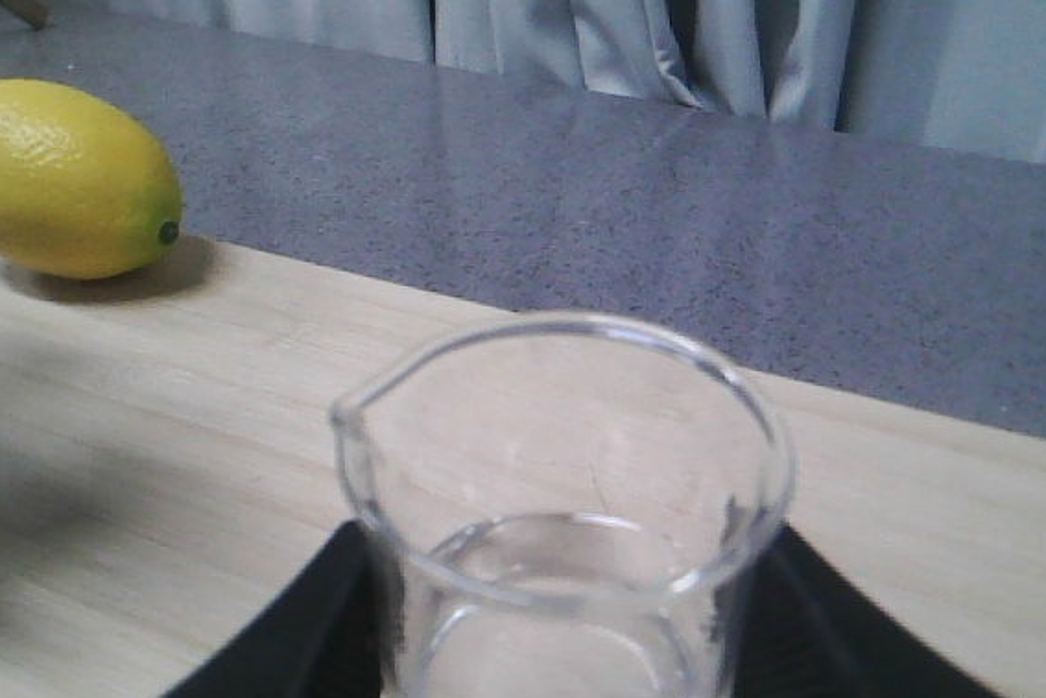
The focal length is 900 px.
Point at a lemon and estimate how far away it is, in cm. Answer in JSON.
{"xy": [72, 192], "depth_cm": 28.8}
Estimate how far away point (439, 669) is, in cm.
10.3
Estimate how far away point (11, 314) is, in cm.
30.0
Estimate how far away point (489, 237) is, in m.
0.415
